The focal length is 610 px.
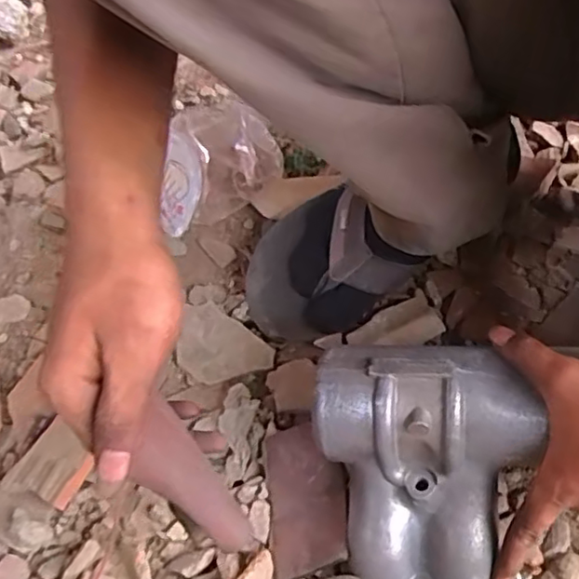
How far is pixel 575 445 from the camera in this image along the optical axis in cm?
29.8

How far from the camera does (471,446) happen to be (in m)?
0.34

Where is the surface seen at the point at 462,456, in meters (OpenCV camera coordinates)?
(0.105, 0.099, 0.339)

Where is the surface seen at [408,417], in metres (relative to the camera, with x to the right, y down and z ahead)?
(0.073, 0.075, 0.341)

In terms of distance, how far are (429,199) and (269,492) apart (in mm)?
231

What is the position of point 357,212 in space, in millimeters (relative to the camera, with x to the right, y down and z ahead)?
(64, -62, 498)

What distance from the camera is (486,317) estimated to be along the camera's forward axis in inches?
18.96

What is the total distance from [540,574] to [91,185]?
347mm

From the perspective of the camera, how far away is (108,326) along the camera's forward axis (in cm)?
28.0

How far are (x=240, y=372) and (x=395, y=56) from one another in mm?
298

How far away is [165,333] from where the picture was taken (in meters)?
0.29

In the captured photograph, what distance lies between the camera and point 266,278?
0.52m

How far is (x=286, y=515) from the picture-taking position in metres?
0.42

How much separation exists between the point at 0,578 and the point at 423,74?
1.355 feet

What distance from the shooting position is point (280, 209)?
1.834 feet

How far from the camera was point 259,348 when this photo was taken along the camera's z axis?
50.2 centimetres
